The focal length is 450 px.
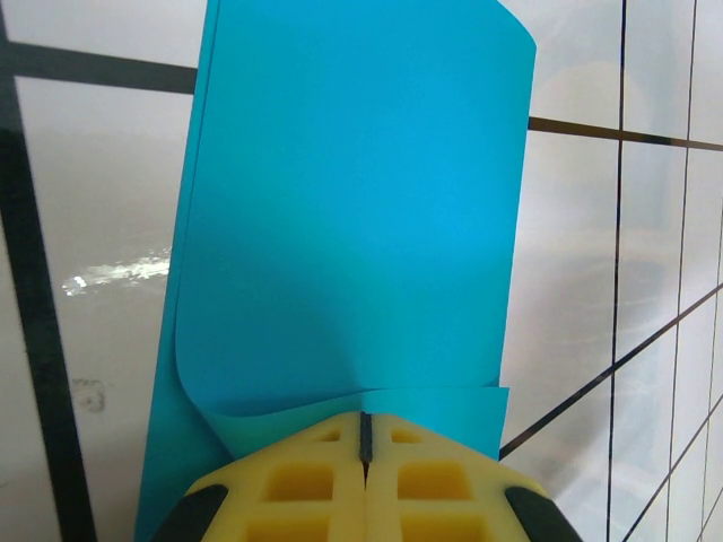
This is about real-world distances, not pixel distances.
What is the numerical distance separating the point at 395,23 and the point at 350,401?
0.267ft

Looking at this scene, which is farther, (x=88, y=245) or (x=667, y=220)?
(x=667, y=220)

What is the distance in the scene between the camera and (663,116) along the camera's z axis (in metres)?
0.214

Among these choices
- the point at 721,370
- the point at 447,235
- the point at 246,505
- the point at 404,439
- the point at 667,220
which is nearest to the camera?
the point at 246,505

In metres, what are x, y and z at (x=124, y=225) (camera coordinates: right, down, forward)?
(-0.034, -0.007, 0.064)

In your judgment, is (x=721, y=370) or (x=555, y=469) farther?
(x=721, y=370)

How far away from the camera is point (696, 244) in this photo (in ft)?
0.899

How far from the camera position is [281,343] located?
0.083 metres

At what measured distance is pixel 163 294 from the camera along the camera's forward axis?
0.068m

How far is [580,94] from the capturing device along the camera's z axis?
154 millimetres

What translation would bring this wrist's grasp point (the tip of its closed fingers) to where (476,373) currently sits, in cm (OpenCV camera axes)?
(3.1, -0.6, 3.1)

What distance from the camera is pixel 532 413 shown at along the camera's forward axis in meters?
0.150

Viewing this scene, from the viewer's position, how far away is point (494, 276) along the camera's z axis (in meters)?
0.127

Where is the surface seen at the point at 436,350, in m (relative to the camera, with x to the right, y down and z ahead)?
(0.019, 0.019, 0.112)

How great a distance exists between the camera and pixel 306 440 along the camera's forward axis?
0.078m

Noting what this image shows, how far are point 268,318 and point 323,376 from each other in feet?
0.060

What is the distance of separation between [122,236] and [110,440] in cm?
3.0

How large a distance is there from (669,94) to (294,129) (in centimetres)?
22.3

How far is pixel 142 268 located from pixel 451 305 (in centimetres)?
7.5

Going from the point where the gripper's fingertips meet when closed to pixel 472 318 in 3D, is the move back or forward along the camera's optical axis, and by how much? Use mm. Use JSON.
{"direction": "forward", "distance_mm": 28}

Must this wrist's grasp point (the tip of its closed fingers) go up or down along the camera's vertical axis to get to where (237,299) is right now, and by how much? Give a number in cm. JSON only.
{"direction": "up", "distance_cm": 3.0}

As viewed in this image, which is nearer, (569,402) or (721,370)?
(569,402)

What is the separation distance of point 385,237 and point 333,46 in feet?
0.129

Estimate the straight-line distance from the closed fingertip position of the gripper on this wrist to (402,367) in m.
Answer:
0.019

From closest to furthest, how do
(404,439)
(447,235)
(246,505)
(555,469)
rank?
1. (246,505)
2. (404,439)
3. (447,235)
4. (555,469)

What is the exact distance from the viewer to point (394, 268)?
0.330 feet

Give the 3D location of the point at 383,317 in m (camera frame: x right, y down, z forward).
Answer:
(0.005, 0.010, 0.100)
